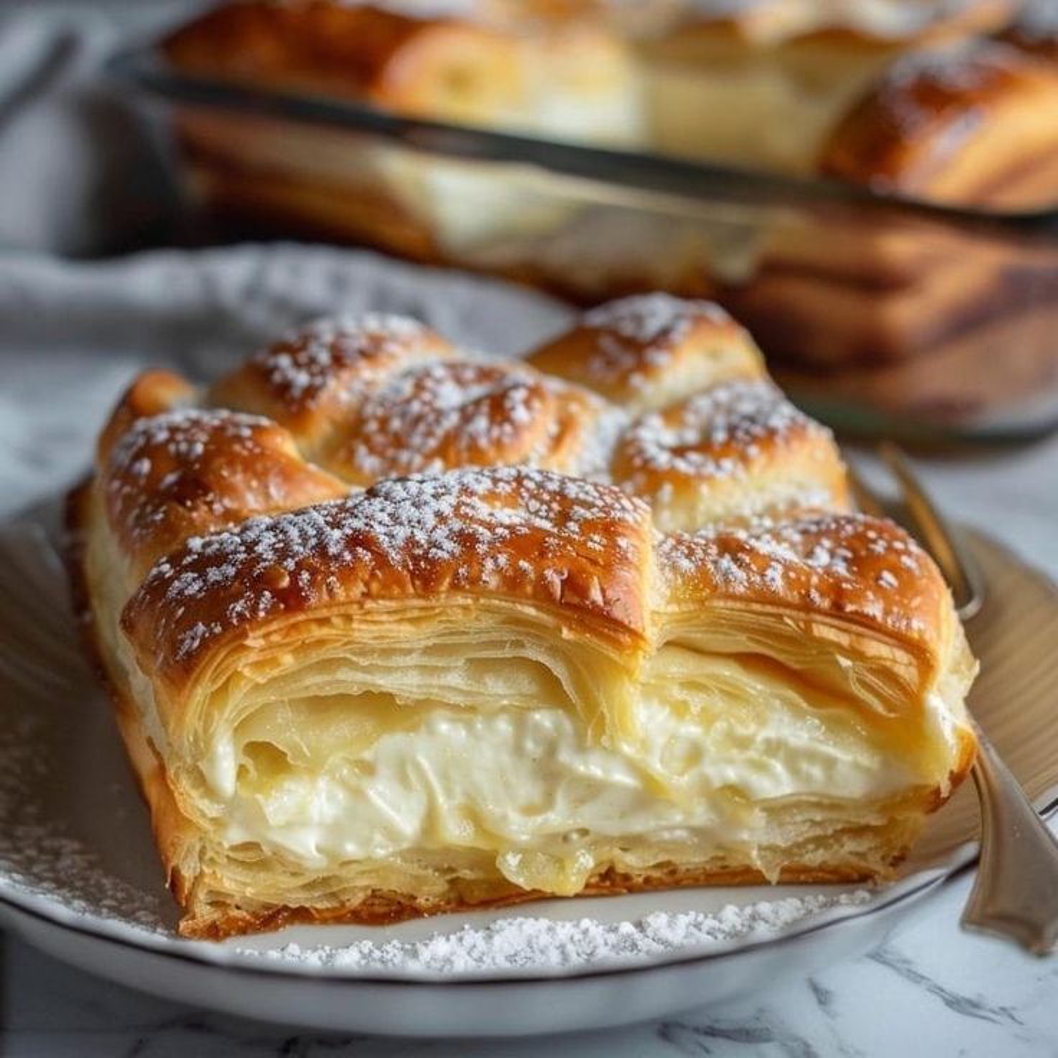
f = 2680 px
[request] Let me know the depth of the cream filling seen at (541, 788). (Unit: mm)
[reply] I'd say 340 mm.
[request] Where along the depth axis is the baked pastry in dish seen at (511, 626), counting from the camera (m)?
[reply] 0.33 m from the camera.
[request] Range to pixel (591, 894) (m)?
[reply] Pixel (591, 894) sits about 0.34 m away.
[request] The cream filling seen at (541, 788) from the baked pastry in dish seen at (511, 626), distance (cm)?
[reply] Just about 2 cm.
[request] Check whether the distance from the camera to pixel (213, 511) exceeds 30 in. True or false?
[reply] False.
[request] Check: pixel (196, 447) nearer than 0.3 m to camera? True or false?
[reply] False.
